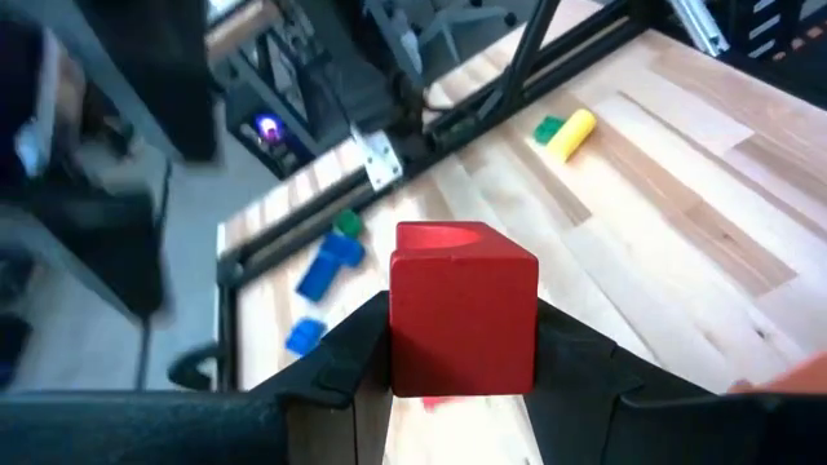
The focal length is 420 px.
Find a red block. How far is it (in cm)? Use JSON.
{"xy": [464, 317], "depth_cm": 8.3}
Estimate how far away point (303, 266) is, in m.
0.619
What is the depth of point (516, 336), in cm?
8.4
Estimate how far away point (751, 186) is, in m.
0.390
